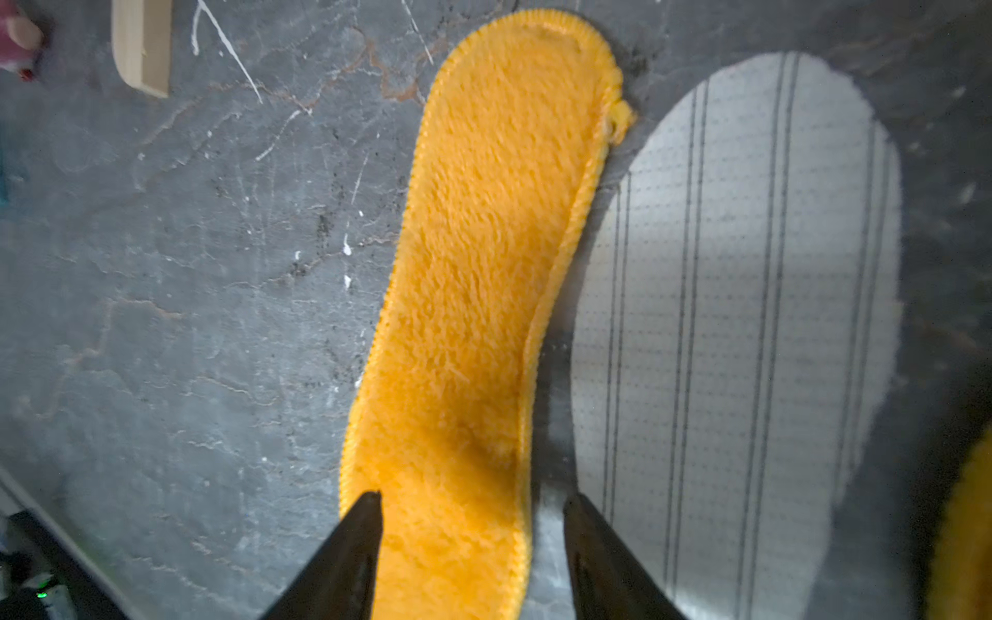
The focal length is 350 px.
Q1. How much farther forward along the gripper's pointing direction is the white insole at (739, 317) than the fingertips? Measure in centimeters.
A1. 1.9 centimeters

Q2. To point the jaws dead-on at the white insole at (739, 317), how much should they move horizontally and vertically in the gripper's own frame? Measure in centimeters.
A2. 6.8 centimeters to the right and 4.6 centimeters up

